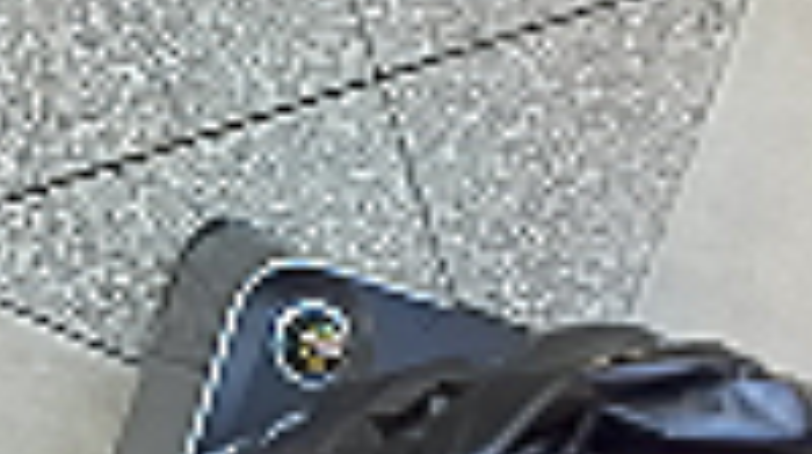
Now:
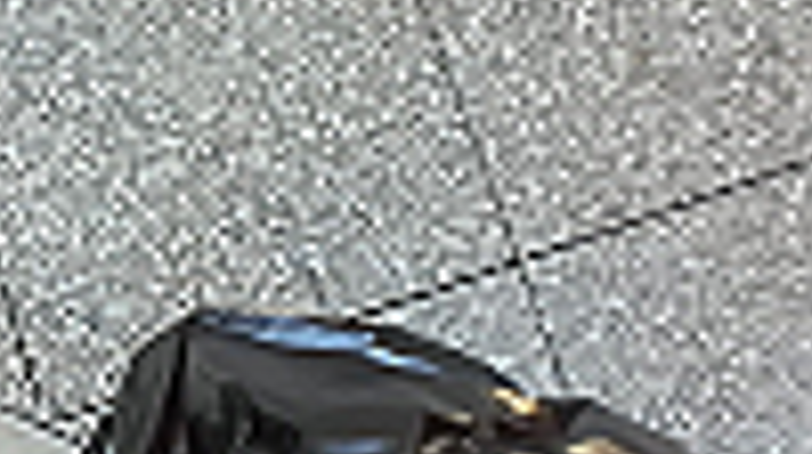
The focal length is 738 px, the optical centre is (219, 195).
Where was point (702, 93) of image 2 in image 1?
out of view
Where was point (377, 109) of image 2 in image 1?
out of view
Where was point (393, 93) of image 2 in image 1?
out of view
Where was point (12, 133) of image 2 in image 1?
out of view
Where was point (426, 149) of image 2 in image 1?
out of view
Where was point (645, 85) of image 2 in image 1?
out of view
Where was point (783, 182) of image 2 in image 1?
[626, 8]
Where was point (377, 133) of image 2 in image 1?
out of view
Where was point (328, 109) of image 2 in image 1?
out of view
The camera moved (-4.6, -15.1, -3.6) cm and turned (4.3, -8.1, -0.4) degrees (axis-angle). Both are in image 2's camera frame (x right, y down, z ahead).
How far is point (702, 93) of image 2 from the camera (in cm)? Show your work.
Same point in image 1: out of view, so can't triangulate
Depth by eye ~ 91.2 cm
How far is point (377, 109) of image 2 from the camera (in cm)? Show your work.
Same point in image 1: out of view, so can't triangulate
Depth by eye ~ 88.4 cm
